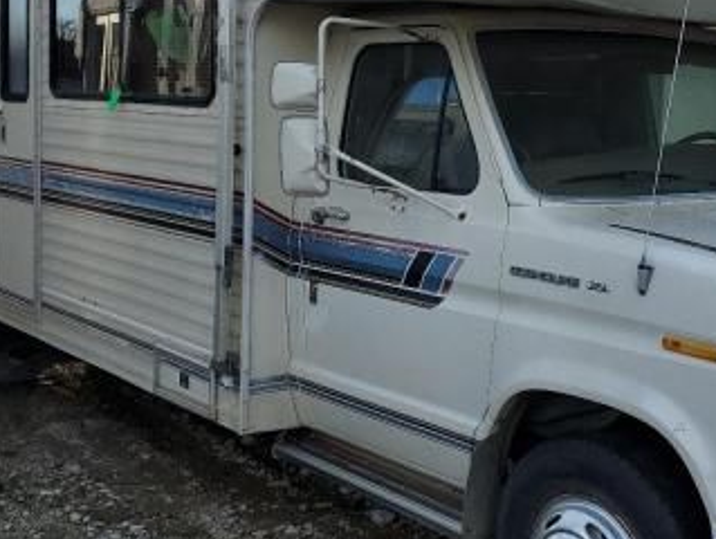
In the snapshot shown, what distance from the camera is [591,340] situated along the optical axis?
3.40 meters

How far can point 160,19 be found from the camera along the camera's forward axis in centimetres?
517

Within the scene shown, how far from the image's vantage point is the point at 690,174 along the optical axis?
13.0 feet

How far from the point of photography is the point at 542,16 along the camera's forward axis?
13.2 ft

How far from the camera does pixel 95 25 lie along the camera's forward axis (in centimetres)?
567

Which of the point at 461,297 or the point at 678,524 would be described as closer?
the point at 678,524

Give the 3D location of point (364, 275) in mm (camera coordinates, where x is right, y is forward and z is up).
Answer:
(25, 4219, -19)

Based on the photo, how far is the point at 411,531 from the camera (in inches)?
193

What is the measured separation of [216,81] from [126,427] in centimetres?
238

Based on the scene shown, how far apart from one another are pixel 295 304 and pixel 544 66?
1.34 metres

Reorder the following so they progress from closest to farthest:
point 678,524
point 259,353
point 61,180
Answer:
point 678,524, point 259,353, point 61,180

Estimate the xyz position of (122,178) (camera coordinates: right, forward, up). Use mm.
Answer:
(-1048, 5473, 409)

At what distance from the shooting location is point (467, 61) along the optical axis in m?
3.91

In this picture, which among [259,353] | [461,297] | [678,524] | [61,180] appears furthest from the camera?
[61,180]

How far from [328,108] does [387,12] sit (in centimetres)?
41

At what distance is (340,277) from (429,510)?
35.2 inches

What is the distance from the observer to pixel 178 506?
17.2 ft

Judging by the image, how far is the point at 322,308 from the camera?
4.46m

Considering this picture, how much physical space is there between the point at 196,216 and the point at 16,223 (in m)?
1.97

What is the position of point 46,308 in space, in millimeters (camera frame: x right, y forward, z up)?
(-1575, 6274, -195)

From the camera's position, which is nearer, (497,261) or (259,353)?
(497,261)

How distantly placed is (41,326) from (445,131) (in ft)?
10.2

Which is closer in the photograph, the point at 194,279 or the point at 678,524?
the point at 678,524
